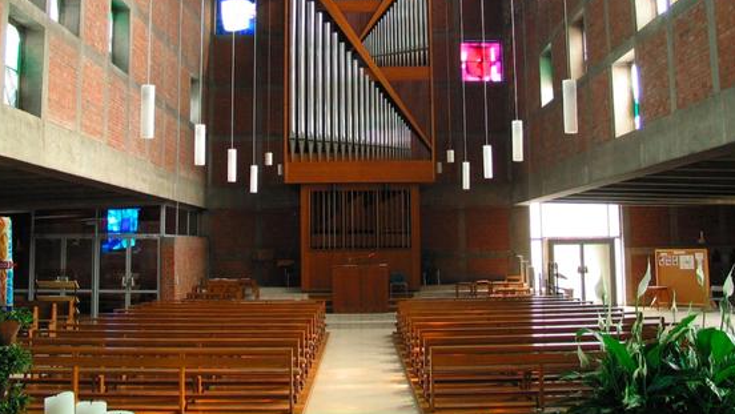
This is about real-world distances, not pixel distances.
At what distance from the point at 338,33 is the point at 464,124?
4.31 m

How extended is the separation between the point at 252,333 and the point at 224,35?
11.3 m

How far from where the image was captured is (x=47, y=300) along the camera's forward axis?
10719 mm

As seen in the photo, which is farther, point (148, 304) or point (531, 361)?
point (148, 304)

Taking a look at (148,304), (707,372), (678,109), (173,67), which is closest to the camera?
(707,372)

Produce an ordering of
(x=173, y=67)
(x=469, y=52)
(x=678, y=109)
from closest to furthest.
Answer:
(x=678, y=109), (x=173, y=67), (x=469, y=52)

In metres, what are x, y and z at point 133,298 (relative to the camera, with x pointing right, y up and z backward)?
(-5.00, -1.97, -12.94)

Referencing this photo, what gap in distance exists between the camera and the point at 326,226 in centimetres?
1422

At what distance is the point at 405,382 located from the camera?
268 inches

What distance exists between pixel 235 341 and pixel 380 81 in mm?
8932

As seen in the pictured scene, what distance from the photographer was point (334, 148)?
13688 mm

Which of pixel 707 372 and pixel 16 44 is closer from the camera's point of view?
pixel 707 372

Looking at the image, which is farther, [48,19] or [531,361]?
[48,19]

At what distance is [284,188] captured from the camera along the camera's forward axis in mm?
16074

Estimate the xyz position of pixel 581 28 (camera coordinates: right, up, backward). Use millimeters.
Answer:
(4070, 3398, -11393)

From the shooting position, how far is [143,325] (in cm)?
735

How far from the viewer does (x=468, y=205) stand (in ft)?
52.4

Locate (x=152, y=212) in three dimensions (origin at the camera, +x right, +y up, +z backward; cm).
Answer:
(-459, -11, -1288)

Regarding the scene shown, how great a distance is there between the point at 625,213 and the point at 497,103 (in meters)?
4.41

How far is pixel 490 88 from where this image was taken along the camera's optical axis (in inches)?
638

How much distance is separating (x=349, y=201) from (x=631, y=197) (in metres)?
6.23

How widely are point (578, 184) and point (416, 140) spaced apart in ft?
14.7

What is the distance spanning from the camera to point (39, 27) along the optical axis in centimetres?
763
